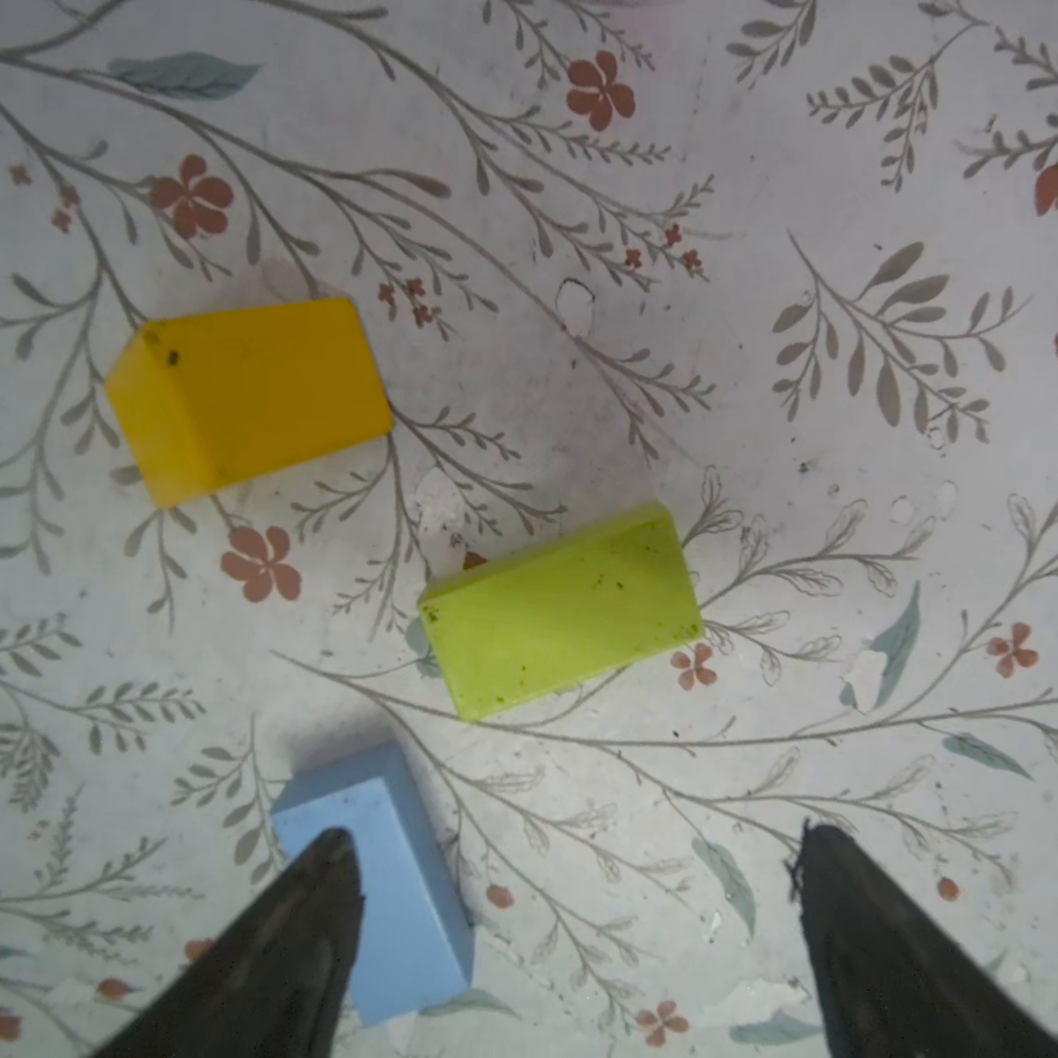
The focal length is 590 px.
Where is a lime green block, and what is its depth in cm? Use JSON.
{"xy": [551, 614], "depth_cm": 13.4}
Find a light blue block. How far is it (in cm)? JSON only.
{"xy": [357, 795], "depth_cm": 13.9}
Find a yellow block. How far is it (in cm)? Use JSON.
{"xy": [240, 394], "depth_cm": 11.4}
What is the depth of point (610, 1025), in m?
0.173
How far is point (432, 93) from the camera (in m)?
0.128
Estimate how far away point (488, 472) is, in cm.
14.3
